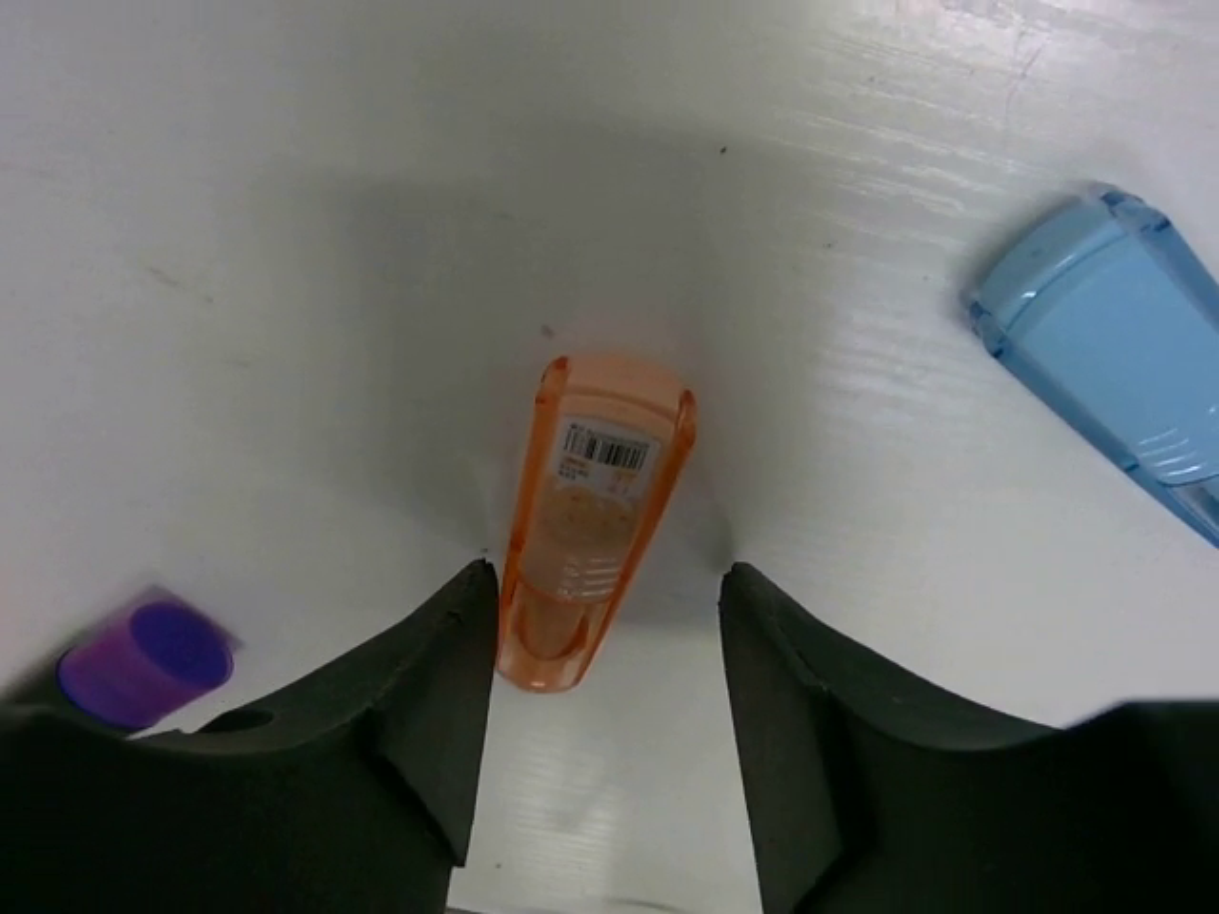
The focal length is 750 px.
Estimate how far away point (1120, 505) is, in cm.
13.6
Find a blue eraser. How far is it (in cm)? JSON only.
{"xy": [1098, 309], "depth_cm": 10.2}
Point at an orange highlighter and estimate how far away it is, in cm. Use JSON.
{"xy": [612, 438], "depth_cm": 11.9}
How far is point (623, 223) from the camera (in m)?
0.111
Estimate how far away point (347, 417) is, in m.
0.136
